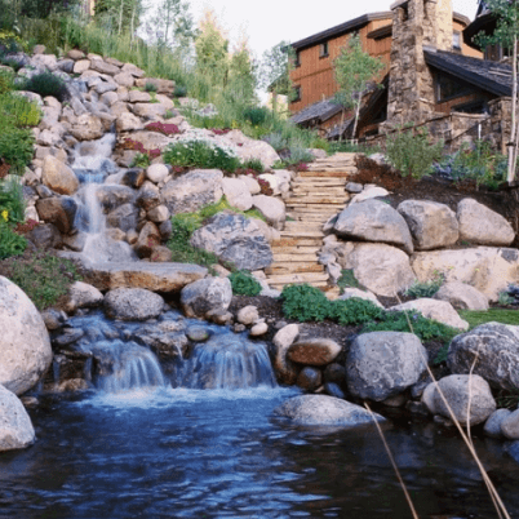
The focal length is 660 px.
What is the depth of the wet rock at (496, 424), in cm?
582.8
